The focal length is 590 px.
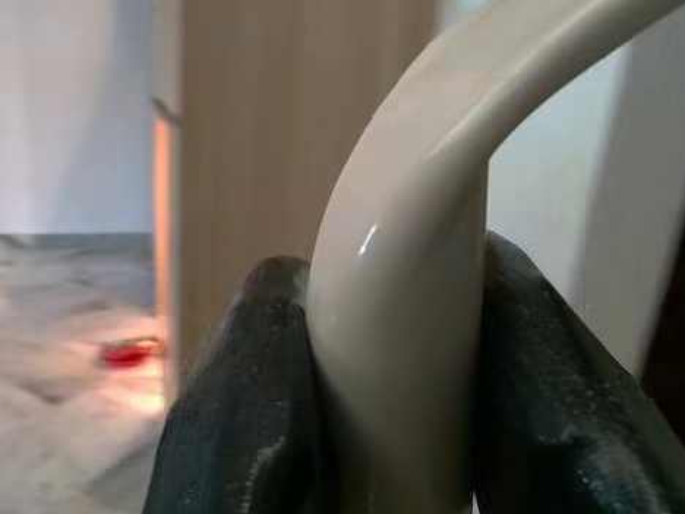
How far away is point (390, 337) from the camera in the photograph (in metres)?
0.063

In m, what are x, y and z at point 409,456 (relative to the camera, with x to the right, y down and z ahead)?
(0.008, 0.023, 0.067)

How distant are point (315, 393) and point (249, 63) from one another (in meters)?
0.920

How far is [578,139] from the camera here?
0.775 meters

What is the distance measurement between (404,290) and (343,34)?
96.0 centimetres

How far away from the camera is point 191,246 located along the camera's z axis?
0.976 m

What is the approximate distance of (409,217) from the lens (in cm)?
6.1

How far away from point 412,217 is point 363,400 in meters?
0.021

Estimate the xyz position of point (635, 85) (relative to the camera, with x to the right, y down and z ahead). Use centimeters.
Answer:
(34.2, -20.0, 71.8)

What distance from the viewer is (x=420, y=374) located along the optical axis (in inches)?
2.51

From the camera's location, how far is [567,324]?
0.067 metres

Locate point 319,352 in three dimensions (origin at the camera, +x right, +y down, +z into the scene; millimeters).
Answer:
(-3, 11, 66)

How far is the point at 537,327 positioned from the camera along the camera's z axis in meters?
0.063

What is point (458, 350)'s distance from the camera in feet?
0.209

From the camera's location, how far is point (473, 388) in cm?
6.6

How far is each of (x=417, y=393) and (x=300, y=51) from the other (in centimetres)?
93.7

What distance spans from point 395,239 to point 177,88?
92.1 cm
